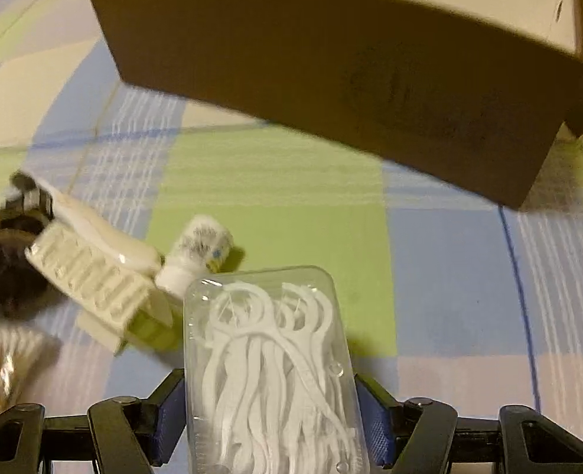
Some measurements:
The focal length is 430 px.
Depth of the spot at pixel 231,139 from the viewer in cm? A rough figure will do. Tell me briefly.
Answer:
Close to 31 cm.
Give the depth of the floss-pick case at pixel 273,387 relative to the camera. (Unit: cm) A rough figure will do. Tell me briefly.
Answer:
Around 11 cm.
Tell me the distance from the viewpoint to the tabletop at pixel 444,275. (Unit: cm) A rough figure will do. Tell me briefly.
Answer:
Estimated at 24 cm.
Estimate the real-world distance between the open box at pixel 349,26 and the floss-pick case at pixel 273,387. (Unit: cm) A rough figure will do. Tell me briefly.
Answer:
About 19 cm.
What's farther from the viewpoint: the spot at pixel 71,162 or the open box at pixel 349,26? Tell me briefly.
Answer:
It's the spot at pixel 71,162.
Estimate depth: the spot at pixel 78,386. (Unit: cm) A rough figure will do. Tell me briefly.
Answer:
Roughly 21 cm from the viewpoint.
